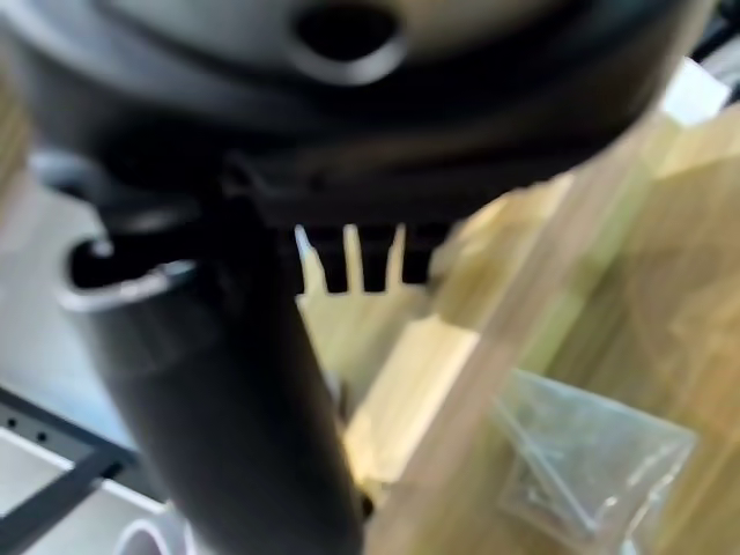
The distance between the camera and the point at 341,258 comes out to 14 cm.
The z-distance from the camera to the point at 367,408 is 17 cm.
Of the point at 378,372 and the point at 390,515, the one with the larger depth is the point at 378,372.
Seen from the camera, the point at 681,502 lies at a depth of 17 cm.
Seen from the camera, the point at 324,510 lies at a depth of 8 cm.
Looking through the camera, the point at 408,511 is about 10 cm away.
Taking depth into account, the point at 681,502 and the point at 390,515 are 17 cm apart.
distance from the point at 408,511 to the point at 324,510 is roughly 3 cm
